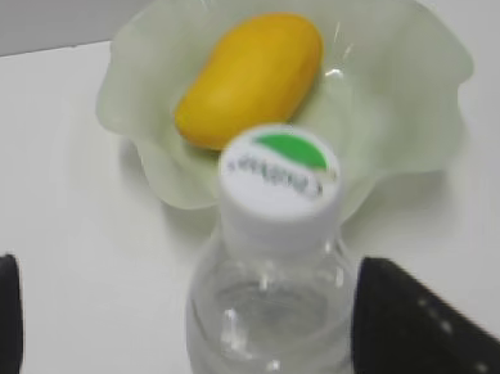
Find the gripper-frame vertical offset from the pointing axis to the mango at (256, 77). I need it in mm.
The TCP, moving up or down in the end effector's frame to center on the mango at (256, 77), needs to go 25 mm down.
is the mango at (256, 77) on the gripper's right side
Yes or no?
Yes
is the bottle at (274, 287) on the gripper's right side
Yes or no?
Yes
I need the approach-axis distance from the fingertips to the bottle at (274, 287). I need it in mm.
Roughly 57 mm ahead of the tips.
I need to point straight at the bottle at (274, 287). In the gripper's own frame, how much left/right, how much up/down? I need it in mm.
Shift 27 mm to the right and 32 mm down.
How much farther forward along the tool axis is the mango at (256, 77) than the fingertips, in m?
0.252 m.
